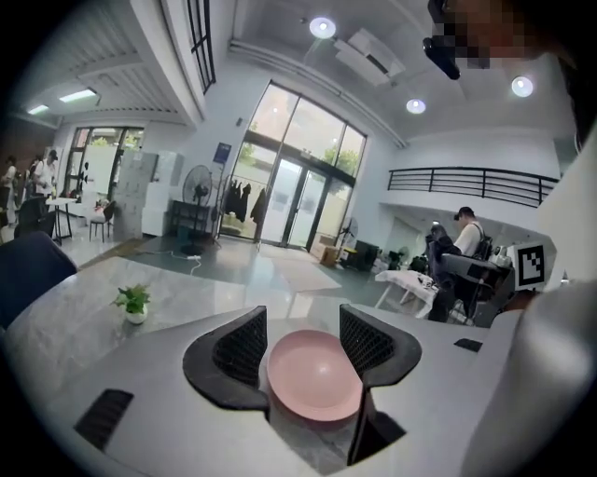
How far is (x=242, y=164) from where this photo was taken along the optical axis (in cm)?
303.2

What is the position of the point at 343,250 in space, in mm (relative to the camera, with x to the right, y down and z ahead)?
(1143, 358, 3904)

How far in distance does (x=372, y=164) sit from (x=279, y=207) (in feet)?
11.306

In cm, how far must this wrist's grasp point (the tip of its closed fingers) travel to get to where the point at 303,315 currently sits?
44.1

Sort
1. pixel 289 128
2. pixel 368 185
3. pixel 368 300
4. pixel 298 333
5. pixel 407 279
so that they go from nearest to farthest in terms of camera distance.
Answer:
1. pixel 298 333
2. pixel 407 279
3. pixel 368 300
4. pixel 289 128
5. pixel 368 185

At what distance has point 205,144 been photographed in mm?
2389

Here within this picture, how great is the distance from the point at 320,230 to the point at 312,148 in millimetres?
2433

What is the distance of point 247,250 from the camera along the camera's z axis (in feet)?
9.958

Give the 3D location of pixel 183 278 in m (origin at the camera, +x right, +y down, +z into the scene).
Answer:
(-0.459, 0.156, 0.435)

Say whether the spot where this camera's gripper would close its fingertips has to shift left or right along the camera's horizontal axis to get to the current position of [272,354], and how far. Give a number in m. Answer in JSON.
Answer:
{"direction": "left", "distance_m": 0.079}

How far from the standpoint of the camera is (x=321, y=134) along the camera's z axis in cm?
357.2

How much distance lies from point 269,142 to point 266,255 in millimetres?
2805

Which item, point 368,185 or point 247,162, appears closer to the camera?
point 247,162

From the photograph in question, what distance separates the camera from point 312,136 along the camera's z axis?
3498mm

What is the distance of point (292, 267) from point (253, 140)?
3.163 m

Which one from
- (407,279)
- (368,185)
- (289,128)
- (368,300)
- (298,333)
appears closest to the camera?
(298,333)

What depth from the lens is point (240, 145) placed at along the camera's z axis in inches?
106.72

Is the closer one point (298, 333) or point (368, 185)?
point (298, 333)

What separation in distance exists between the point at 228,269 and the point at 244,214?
1421mm

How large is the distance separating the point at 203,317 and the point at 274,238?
3.592m

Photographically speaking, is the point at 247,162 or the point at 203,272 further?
the point at 247,162

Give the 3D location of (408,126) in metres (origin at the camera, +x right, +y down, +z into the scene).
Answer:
(3.858, -4.116, 3.668)

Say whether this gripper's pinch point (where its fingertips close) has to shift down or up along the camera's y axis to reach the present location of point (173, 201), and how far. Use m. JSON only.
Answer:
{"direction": "up", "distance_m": 0.777}

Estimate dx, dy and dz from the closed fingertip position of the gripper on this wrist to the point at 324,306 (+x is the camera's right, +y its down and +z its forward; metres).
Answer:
(0.083, 0.248, 0.470)

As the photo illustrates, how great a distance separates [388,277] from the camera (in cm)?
144.6

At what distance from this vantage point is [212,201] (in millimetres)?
2696

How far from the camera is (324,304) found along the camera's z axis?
0.592m
